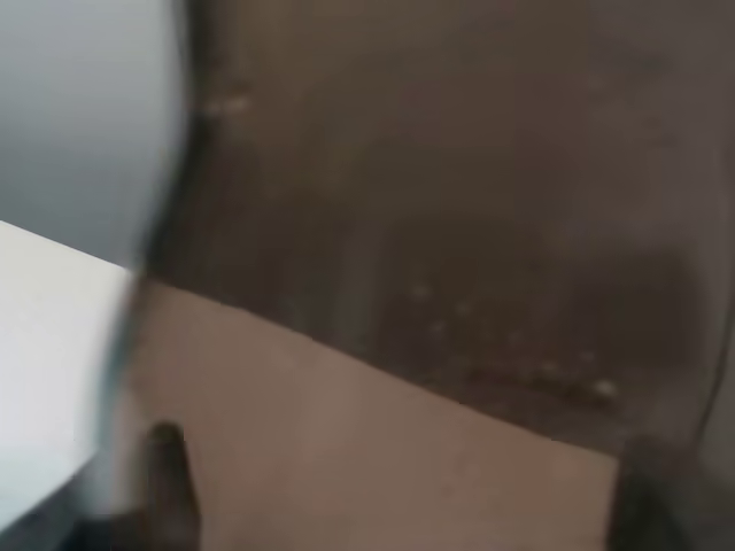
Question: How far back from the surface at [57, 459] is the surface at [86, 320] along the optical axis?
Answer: The difference in camera distance, the surface at [86, 320] minus the surface at [57, 459], is 8 centimetres.

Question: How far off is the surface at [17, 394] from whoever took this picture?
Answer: The depth at the surface at [17, 394] is 34 centimetres.

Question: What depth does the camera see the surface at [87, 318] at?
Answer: The surface at [87, 318] sits 39 centimetres from the camera.

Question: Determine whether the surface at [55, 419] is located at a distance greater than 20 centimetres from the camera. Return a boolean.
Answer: true

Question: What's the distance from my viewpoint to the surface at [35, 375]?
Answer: Along the camera's viewing axis, the surface at [35, 375] is 35 centimetres out.

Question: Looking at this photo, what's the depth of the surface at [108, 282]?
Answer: The distance between the lens and the surface at [108, 282] is 42 centimetres.

